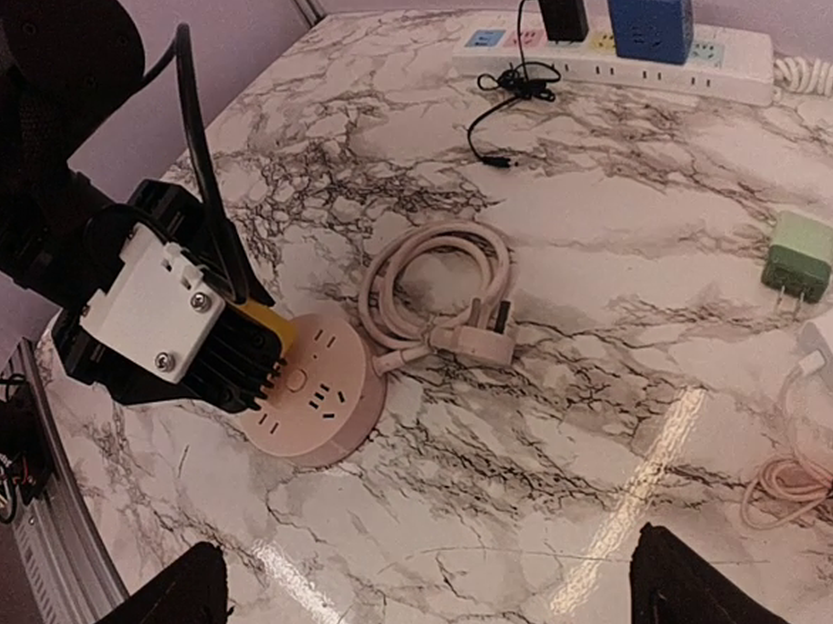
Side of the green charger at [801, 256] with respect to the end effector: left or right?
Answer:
Right
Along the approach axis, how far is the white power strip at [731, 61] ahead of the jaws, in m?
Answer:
0.30 metres
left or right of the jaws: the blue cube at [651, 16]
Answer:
Right
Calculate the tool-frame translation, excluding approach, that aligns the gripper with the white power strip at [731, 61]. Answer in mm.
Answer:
252 millimetres right; 147 millimetres up
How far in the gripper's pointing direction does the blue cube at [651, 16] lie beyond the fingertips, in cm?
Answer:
30 centimetres
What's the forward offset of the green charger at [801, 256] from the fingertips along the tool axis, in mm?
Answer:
151 millimetres
